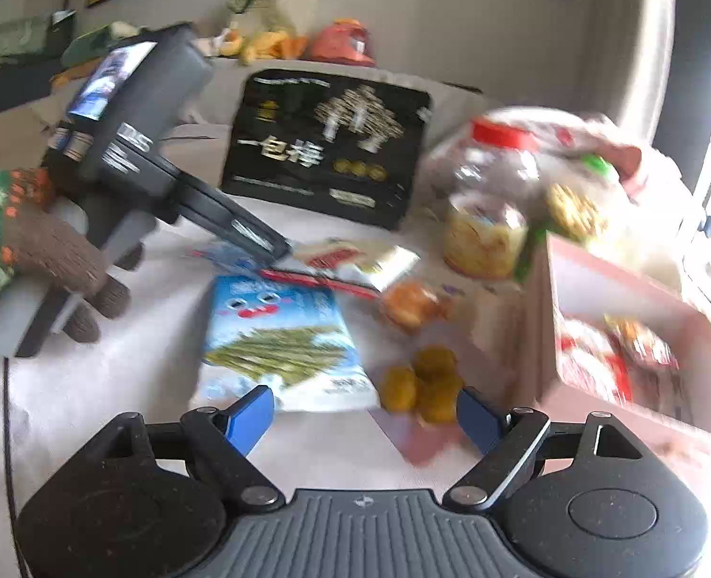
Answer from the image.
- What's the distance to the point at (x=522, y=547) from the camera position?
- 4.0cm
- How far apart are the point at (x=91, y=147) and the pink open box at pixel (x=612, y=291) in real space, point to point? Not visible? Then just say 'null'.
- 38.1cm
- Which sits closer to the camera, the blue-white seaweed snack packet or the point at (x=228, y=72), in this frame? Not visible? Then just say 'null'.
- The blue-white seaweed snack packet
